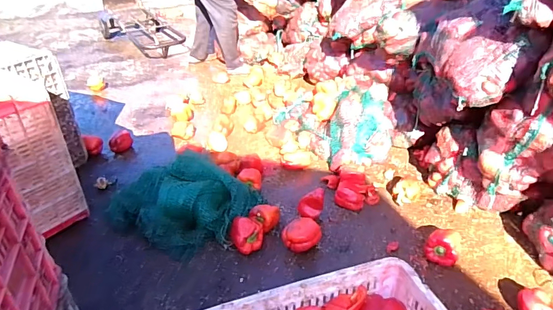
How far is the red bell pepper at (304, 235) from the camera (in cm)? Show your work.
Edge pixels: (281, 235), (322, 235)
Physical size ≈ 12.9 cm
Size in pixels = 322 − 281 = 41 px
Focal length ≈ 390 px
Depth = focal length × physical size ÷ size in pixels = 390 × 12.9 ÷ 41 = 122.7 cm
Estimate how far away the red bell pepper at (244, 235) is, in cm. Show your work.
Edge pixels: (246, 216), (246, 255)
Physical size ≈ 12.2 cm
Size in pixels = 255 − 216 = 39 px
Depth = focal length × physical size ÷ size in pixels = 390 × 12.2 ÷ 39 = 122.0 cm
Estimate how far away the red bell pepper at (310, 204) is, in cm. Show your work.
Edge pixels: (316, 188), (316, 220)
Physical size ≈ 10.8 cm
Size in pixels = 220 − 188 = 32 px
Depth = focal length × physical size ÷ size in pixels = 390 × 10.8 ÷ 32 = 131.6 cm
